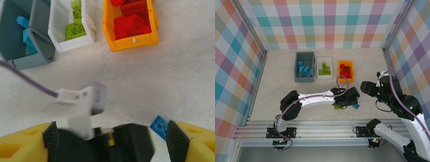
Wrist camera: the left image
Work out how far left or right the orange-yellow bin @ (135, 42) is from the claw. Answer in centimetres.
6 centimetres to the right.
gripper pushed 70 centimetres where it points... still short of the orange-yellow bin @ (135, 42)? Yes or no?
No.
